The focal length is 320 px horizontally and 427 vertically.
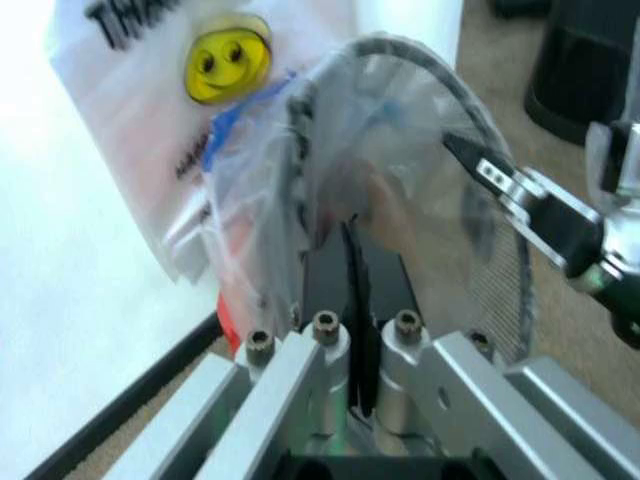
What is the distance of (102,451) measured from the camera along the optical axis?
558mm

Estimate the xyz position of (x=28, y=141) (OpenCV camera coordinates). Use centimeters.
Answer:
(-30.4, -7.8, 33.7)

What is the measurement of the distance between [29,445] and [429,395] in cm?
65.2

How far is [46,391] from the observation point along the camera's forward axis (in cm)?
46.7

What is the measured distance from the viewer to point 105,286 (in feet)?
1.489

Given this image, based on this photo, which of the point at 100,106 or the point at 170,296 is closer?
the point at 100,106

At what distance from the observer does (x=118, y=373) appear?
53.2 cm

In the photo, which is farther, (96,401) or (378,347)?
(96,401)

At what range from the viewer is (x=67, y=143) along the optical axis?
14.06 inches

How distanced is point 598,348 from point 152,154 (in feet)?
2.201

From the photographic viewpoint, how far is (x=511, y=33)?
0.974 metres

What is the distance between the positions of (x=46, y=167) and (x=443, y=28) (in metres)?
0.686

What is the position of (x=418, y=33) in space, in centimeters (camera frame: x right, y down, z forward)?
(19.0, -29.7, 61.8)

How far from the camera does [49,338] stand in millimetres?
437

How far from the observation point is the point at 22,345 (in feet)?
1.377

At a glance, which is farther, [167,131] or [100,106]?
[167,131]

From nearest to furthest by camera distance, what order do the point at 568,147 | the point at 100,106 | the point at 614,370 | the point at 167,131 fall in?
1. the point at 100,106
2. the point at 167,131
3. the point at 614,370
4. the point at 568,147

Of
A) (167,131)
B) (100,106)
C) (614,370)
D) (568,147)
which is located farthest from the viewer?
(568,147)

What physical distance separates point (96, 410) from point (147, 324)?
0.144m

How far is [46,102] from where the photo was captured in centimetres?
33.2

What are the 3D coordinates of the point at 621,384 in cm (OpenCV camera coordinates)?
(44.5, 15.8, 47.8)

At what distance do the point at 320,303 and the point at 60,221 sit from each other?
1.386ft

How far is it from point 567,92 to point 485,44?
376mm
